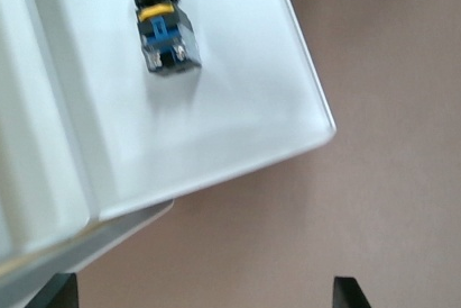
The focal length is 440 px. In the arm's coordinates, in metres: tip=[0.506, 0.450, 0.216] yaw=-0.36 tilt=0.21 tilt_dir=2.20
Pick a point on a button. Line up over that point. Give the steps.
Button: pixel (159, 10)
Where the gripper would land: (269, 195)
Offset right in the picture ≈ -0.060 m
Offset up in the picture ≈ 0.139 m
Picture right, in the arm's axes = (cos(yaw), sin(yaw)) = (cos(-0.36), sin(-0.36)) = (0.936, -0.352)
Picture up, in the arm's axes = (-sin(yaw), cos(yaw)) = (0.352, 0.936)
Move = offset right × picture right + offset up × picture up = -0.060 × (0.936, -0.352) + 0.139 × (0.352, 0.936) = (-0.007, 0.151) m
Goal = tip + move = (0.506, 0.450) + (-0.007, 0.151) = (0.499, 0.601) m
Distance to move = √((-0.007)² + 0.151²) = 0.151 m
Already lined up (within 0.02 m)? 0.151 ≥ 0.02, so no
